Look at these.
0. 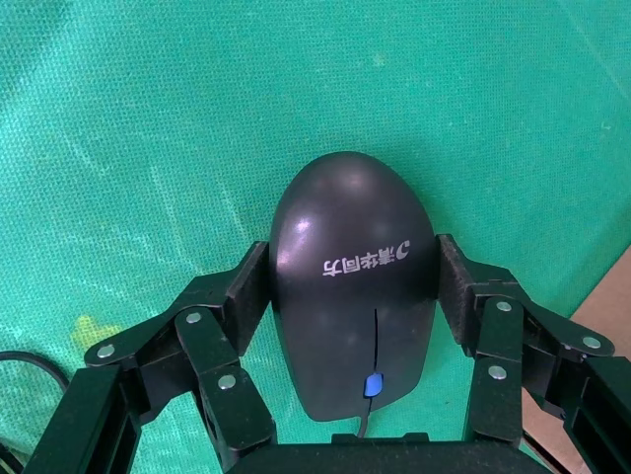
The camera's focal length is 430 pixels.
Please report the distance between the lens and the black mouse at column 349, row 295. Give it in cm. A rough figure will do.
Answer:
The image puts the black mouse at column 349, row 295 at a depth of 13 centimetres.
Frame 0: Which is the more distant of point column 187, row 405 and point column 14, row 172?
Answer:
Between point column 187, row 405 and point column 14, row 172, the one lying at greater depth is point column 187, row 405.
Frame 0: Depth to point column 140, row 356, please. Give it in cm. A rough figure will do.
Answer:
From where the picture was taken, point column 140, row 356 is about 10 centimetres away.
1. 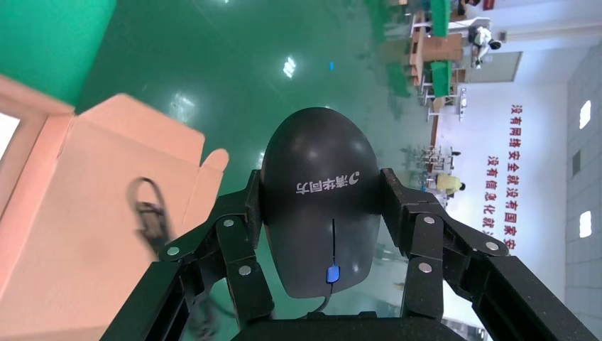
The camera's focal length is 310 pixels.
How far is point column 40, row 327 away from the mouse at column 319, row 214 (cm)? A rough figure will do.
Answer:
The straight-line distance between point column 40, row 327 and the mouse at column 319, row 214 is 35 centimetres.
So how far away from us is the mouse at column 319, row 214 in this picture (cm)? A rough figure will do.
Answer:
From where the picture was taken, the mouse at column 319, row 214 is about 13 centimetres away.
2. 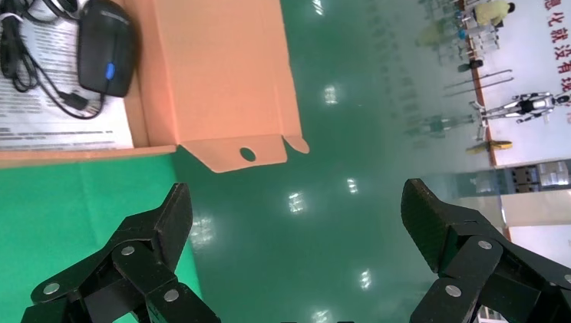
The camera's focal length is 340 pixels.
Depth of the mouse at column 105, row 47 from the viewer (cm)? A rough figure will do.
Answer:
The camera's distance to the mouse at column 105, row 47 comes out to 35 centimetres.
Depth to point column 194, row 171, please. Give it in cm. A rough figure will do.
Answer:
From where the picture was taken, point column 194, row 171 is about 46 centimetres away.
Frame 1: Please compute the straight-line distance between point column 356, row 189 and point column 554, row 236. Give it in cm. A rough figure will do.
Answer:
A straight line from point column 356, row 189 to point column 554, row 236 would be 565 centimetres long.
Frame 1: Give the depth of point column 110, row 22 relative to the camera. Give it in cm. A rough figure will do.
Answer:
The estimated depth of point column 110, row 22 from the camera is 42 centimetres.
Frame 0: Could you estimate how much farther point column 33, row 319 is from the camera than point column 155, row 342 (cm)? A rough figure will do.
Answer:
The depth of point column 33, row 319 exceeds that of point column 155, row 342 by 3 centimetres.
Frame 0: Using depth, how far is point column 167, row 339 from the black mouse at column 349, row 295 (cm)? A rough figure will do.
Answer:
Measured point to point, point column 167, row 339 and the black mouse at column 349, row 295 are 5 centimetres apart.
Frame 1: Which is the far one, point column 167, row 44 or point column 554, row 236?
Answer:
Between point column 167, row 44 and point column 554, row 236, the one lying at greater depth is point column 554, row 236.
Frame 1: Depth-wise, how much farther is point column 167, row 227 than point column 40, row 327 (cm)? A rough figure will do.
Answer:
Measured from the camera, point column 167, row 227 sits behind point column 40, row 327 by 11 centimetres.
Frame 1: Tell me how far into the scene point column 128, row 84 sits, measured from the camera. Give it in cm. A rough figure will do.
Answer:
Measured from the camera, point column 128, row 84 is 45 centimetres away.
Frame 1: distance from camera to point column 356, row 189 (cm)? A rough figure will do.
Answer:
Seen from the camera, point column 356, row 189 lies at a depth of 14 centimetres.
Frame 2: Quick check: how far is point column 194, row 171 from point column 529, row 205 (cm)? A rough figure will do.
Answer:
In the real scene, point column 194, row 171 and point column 529, row 205 are separated by 512 centimetres, point to point.
